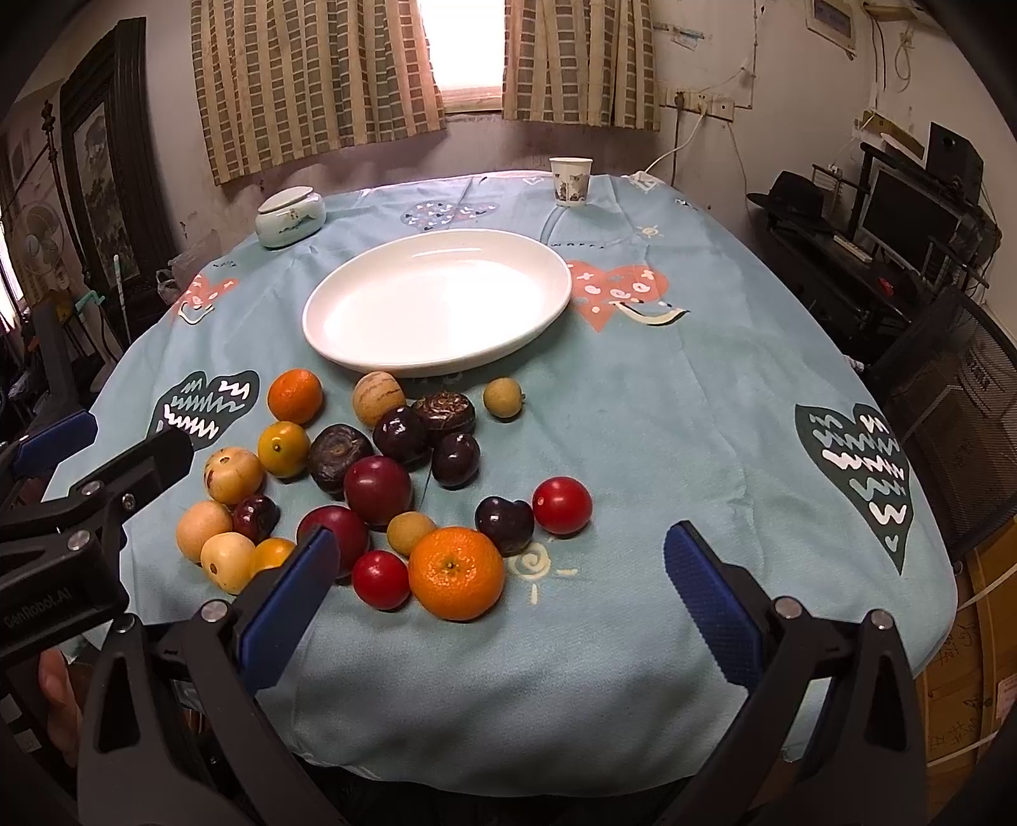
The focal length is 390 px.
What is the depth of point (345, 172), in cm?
108.9
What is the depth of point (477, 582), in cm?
16.2
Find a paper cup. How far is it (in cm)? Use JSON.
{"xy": [570, 173], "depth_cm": 54.2}
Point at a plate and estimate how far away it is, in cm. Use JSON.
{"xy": [450, 299], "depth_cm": 37.6}
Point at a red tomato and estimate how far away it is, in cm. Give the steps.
Pixel: (563, 506)
Edge pixels: (540, 484), (583, 527)
Size in pixels = sqrt((583 - 540)^2 + (527 - 484)^2) = 61 px
True size: about 3.3 cm
Depth = focal length * true size / size in pixels = 390 * 3.3 / 61 = 21.1 cm
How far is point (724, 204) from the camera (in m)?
1.09
